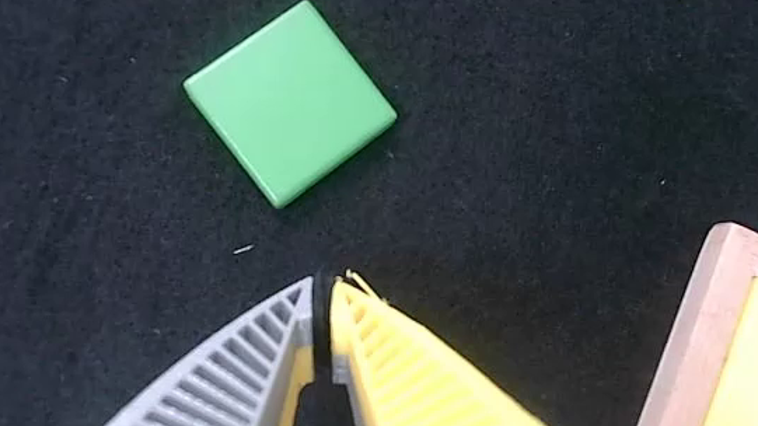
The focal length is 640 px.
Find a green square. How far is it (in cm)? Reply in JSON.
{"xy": [290, 104], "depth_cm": 14.4}
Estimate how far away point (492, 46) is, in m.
0.16
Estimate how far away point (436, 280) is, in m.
0.15
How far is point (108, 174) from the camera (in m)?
0.14
